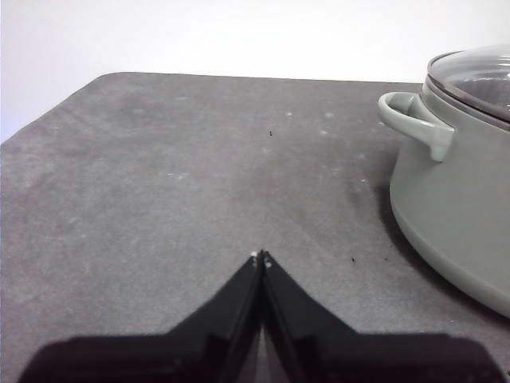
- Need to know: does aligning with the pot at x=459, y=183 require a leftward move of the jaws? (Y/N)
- N
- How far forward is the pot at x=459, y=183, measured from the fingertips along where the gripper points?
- approx. 10.8 centimetres
